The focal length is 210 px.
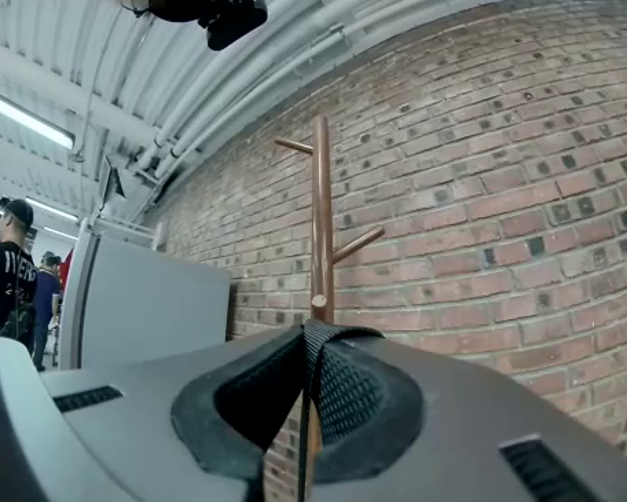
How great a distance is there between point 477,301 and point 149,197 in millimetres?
3038

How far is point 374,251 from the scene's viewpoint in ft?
1.835

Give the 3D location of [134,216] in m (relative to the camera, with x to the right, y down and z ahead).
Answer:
(-2.876, -0.462, 2.639)

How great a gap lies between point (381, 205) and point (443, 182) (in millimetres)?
180

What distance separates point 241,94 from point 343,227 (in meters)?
1.060

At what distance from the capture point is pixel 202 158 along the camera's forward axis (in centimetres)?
162.2

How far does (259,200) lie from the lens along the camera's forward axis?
92.2 cm

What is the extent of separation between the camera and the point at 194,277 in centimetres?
65.8

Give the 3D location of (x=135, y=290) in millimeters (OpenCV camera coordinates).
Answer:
(-508, 133, 486)

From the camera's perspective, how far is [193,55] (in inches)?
36.88

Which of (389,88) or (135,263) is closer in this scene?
(135,263)

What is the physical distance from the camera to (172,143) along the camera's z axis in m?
1.394

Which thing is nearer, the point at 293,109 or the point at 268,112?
the point at 293,109

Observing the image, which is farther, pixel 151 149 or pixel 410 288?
pixel 151 149

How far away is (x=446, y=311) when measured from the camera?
42.9 centimetres

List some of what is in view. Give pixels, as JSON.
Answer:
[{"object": "dark strap", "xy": [308, 414]}]

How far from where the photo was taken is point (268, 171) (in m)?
0.937

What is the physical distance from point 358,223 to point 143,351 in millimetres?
743
